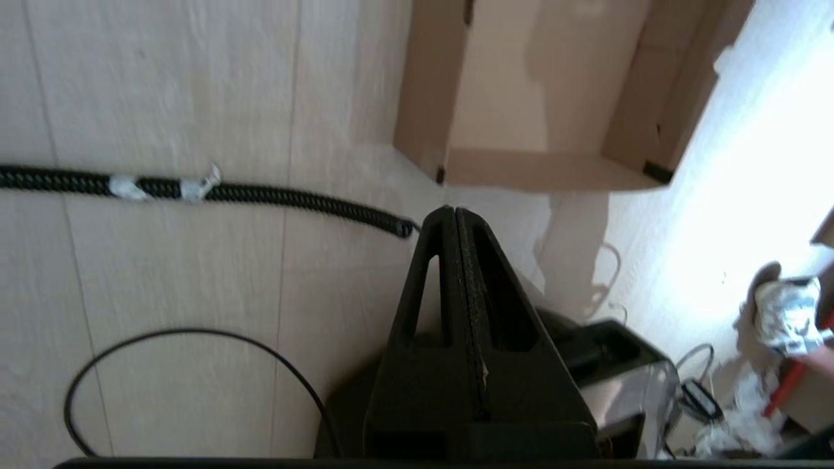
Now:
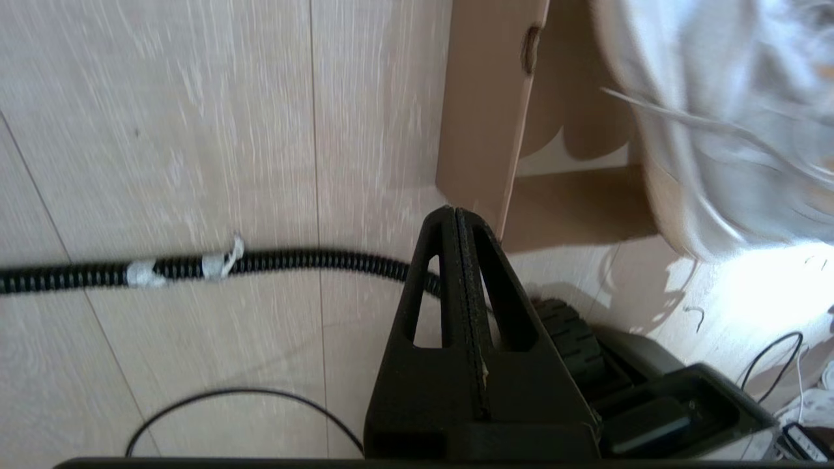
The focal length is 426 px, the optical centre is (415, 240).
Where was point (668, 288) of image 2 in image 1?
[595, 280]
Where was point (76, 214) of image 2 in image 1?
[72, 121]
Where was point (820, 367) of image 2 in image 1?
[733, 387]
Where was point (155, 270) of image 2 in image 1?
[136, 184]
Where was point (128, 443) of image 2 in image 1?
[73, 380]
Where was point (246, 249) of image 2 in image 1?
[222, 178]
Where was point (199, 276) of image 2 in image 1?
[177, 196]
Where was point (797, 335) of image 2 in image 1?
[709, 348]
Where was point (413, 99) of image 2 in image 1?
[379, 63]
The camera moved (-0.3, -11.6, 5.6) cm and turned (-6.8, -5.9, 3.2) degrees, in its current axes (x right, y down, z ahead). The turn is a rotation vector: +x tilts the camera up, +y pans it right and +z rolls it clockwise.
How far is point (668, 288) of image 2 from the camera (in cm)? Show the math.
Same point in image 1: (595, 280)
Lens distortion: small
Corrected for the turn = (595, 280) rotated by (6.8, 5.9, -3.2) degrees = (649, 218)
Shift in y = 218 - 288 = -70 px
Pixels from centre = 218 - 240 = -22 px
Depth = (focal length * move down - pixels from centre * move ahead) / shift = (426 * (-11.6) - (-22) * 5.6) / (-70) = (-4941.6 - (-123.2)) / (-70) = -4818.4 / (-70) = 68.8 cm
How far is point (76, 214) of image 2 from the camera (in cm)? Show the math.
Same point in image 1: (72, 121)
Lens distortion: small
Corrected for the turn = (72, 121) rotated by (6.8, 5.9, -3.2) degrees = (121, 93)
Shift in y = 93 - 214 = -121 px
Pixels from centre = 93 - 240 = -147 px
Depth = (focal length * move down - pixels from centre * move ahead) / shift = (426 * (-11.6) - (-147) * 5.6) / (-121) = (-4941.6 - (-823.2)) / (-121) = -4118.4 / (-121) = 34.0 cm
